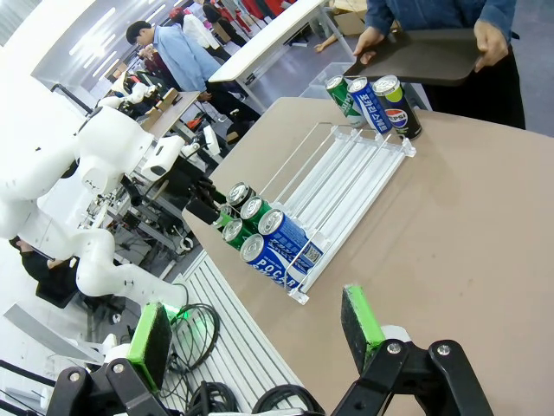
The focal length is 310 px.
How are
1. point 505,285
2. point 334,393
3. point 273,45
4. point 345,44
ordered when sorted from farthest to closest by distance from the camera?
point 345,44, point 273,45, point 334,393, point 505,285

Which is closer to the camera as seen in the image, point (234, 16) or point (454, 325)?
point (454, 325)

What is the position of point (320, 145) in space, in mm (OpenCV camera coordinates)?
(114, -186, 820)

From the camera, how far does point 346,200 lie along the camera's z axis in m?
0.635

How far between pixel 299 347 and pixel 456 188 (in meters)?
0.389

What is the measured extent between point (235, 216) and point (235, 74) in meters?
1.536

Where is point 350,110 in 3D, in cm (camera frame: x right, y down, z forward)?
(17.3, -25.0, 71.3)

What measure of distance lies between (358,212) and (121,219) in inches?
102.25

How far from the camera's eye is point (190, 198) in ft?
1.893

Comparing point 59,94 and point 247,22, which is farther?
point 247,22

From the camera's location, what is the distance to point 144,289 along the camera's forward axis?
95.3cm

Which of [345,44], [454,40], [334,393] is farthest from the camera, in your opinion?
[345,44]

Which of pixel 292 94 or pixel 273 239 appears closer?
pixel 273 239

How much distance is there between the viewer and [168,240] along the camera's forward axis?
9.195 feet

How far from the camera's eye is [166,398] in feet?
2.745

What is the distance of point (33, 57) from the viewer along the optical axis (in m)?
2.857

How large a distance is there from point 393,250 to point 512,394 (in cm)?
30.9

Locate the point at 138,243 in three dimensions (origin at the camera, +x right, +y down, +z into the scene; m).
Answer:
(-1.594, 0.319, 3.387)

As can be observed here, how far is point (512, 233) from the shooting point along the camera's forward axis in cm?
38.2

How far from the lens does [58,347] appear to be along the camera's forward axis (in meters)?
0.861

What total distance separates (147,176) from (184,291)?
659mm

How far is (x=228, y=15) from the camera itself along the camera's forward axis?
4417mm

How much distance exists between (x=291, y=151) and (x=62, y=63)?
4.723 metres
